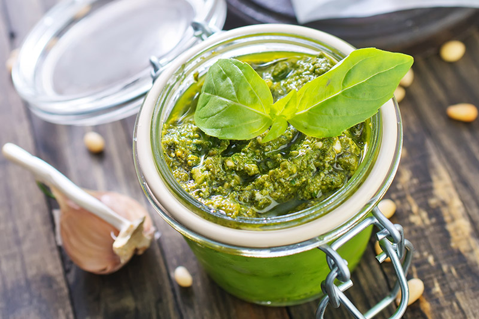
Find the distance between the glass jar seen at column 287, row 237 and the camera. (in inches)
About 9.6 inches.
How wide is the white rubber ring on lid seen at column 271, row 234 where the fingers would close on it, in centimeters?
About 8.5 centimeters.
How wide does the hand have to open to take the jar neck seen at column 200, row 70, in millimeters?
About 80 millimeters.
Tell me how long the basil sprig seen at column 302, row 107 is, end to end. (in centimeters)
About 7.5 centimeters.
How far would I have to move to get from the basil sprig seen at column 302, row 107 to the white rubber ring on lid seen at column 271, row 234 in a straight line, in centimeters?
About 4.5 centimeters.
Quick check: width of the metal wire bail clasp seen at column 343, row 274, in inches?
About 1.6 inches.
